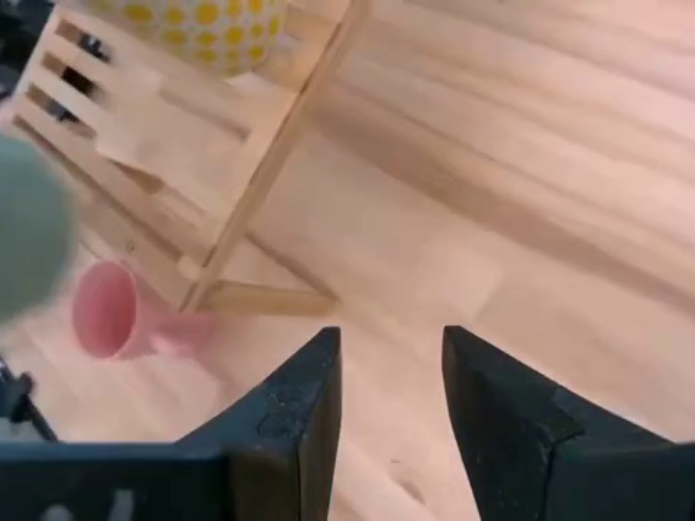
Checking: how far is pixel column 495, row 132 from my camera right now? ~37 centimetres
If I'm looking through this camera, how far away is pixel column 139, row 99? ~31 centimetres
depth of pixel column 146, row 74 ~31 centimetres
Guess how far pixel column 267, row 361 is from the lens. ~44 centimetres
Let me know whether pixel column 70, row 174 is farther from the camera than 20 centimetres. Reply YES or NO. YES
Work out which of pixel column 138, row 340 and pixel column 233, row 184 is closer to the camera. pixel column 233, row 184
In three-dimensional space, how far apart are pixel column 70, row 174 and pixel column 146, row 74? ~9 centimetres
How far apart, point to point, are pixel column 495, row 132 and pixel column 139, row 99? ~26 centimetres
